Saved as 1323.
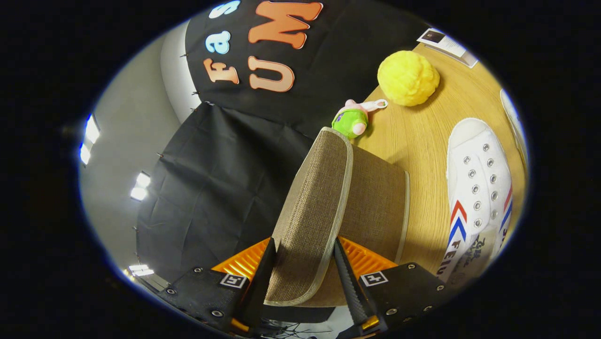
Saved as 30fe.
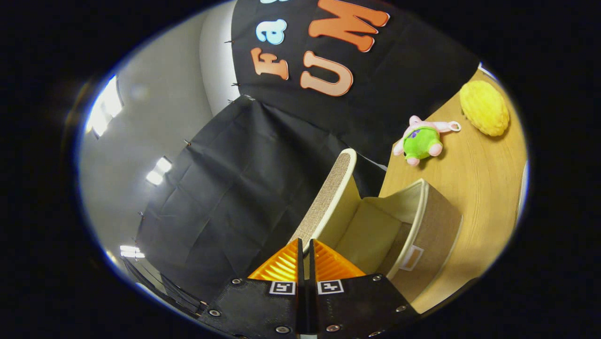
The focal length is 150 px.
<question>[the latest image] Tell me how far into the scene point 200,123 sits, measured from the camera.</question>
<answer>261.3 centimetres</answer>
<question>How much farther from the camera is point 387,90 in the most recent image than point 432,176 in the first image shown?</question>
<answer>38.5 centimetres</answer>
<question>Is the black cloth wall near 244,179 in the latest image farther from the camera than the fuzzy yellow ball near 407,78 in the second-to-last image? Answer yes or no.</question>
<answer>yes</answer>
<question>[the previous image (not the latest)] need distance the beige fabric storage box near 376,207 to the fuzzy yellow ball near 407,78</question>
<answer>26.8 centimetres</answer>
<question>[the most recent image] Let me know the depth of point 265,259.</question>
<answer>78.2 centimetres</answer>
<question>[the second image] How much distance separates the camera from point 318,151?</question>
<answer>106.1 centimetres</answer>
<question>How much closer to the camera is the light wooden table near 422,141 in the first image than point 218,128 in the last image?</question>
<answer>92.8 centimetres</answer>
